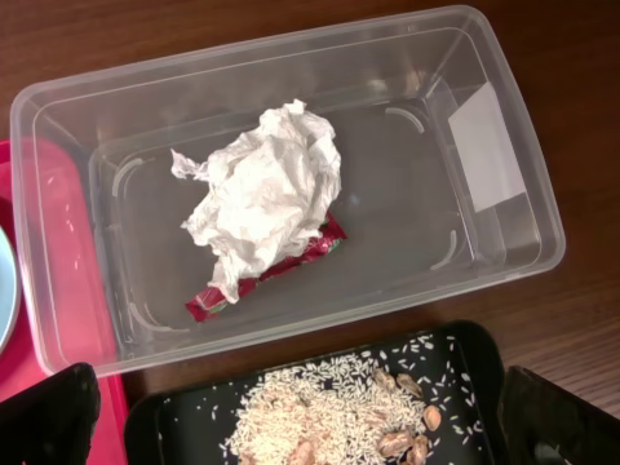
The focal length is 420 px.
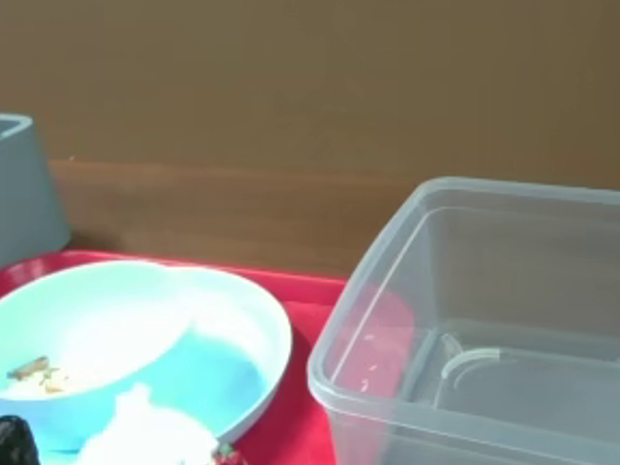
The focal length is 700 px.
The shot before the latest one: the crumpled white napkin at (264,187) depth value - 0.312 m.
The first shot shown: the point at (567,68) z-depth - 0.398 m.
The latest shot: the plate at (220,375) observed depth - 0.394 m.
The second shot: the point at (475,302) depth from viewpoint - 0.405 m.
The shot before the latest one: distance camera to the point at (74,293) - 0.266 m.
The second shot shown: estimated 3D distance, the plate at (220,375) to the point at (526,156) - 0.338 m.
